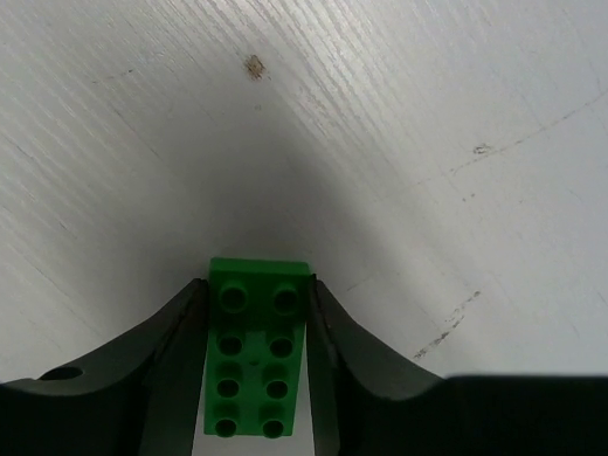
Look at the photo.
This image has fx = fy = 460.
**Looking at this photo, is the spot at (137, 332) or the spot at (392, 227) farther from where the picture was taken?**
the spot at (392, 227)

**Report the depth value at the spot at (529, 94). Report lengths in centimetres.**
14.0 cm

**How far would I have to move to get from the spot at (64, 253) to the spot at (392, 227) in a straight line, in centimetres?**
10.4 cm

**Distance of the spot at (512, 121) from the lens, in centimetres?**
14.2 cm

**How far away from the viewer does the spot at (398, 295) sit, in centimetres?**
15.7 cm

